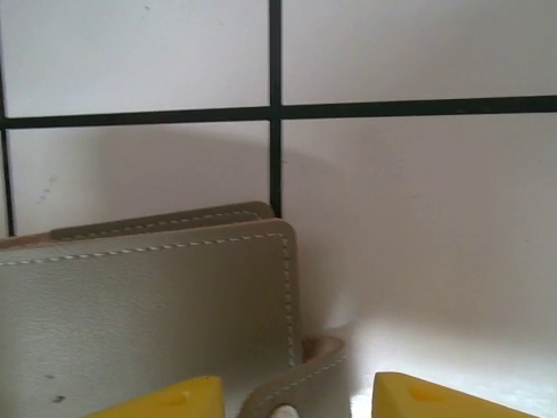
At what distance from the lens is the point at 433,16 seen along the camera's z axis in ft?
0.369

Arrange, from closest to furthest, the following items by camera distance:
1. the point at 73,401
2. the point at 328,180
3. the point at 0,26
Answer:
the point at 73,401, the point at 328,180, the point at 0,26

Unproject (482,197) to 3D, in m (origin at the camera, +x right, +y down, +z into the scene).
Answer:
(0.051, -0.003, 0.112)

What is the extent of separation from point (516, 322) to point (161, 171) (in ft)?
0.357

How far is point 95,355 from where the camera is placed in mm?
102

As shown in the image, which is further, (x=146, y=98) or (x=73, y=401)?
(x=146, y=98)

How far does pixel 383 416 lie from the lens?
8.1cm

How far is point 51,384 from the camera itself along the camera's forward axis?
10.1 centimetres

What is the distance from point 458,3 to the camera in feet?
0.363

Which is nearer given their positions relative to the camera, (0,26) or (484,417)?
(484,417)

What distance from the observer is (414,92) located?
115 mm

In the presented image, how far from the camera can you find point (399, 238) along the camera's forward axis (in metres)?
0.119

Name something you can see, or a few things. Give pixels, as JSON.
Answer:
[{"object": "folded card holder", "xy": [140, 312]}]

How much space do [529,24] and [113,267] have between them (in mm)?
112

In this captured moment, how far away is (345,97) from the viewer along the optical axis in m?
0.121

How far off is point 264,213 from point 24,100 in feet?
0.307

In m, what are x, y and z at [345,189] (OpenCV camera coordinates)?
(0.018, -0.005, 0.123)

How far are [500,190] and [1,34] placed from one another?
16.3cm
